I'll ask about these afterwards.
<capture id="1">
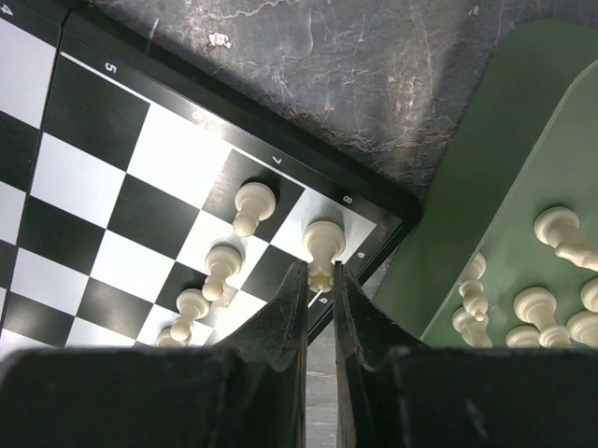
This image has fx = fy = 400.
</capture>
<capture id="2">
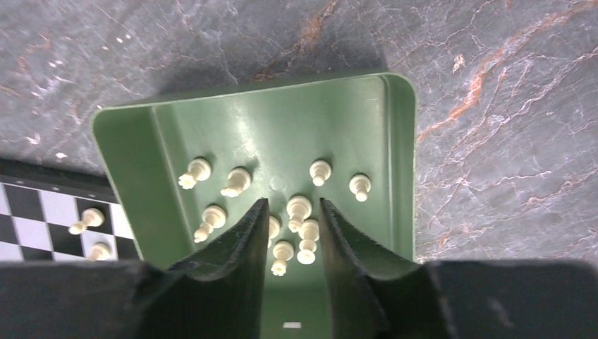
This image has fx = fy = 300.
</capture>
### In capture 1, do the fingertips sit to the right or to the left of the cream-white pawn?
Left

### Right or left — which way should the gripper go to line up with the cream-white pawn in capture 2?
Left

